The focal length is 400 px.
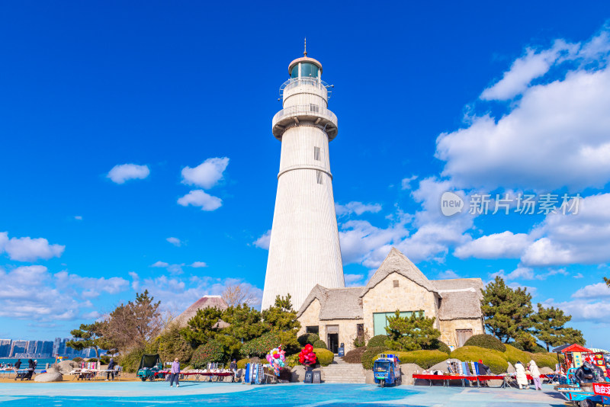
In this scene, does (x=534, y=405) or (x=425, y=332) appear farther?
(x=425, y=332)

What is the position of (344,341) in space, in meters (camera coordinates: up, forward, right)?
(-11.90, 34.50, 3.38)

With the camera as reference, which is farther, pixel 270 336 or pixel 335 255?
pixel 335 255

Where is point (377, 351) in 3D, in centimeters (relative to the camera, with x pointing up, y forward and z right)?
(-1008, 2727, 490)

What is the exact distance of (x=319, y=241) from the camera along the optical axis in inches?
1559

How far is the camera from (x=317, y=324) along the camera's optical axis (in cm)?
3606

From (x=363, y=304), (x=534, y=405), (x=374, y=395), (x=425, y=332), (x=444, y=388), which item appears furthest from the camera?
(x=363, y=304)

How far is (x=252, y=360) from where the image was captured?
27859 millimetres

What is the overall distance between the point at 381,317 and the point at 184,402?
70.1ft

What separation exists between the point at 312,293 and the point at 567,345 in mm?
20049

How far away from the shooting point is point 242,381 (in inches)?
1022

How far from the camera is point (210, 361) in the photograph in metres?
29.3

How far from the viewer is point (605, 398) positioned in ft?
43.2

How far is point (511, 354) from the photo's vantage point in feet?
92.0

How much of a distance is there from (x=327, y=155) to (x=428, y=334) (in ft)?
74.6

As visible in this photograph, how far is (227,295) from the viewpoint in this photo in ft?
188

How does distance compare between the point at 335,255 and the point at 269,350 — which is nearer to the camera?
the point at 269,350

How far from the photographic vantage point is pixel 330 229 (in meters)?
40.9

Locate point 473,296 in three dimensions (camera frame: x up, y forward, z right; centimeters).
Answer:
(-792, 3400, 1425)

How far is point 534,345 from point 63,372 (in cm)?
3891

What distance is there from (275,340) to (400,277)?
38.1 feet

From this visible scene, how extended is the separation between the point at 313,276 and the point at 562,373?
2178cm

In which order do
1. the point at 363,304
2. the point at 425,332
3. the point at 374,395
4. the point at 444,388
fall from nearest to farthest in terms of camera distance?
1. the point at 374,395
2. the point at 444,388
3. the point at 425,332
4. the point at 363,304
